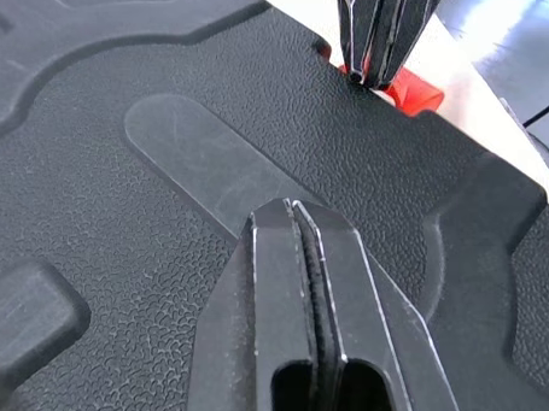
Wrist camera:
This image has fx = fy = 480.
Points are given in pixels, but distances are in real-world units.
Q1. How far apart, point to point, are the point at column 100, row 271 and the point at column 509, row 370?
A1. Just about 3.5 inches.

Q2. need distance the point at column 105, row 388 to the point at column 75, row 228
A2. Close to 1.4 inches.

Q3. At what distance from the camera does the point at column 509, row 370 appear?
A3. It's roughly 3.9 inches from the lens.

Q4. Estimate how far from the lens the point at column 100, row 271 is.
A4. About 4.0 inches from the camera.

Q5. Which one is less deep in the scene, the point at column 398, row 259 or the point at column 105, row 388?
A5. The point at column 105, row 388 is nearer.

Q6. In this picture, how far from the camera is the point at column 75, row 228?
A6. It's roughly 4.2 inches from the lens.

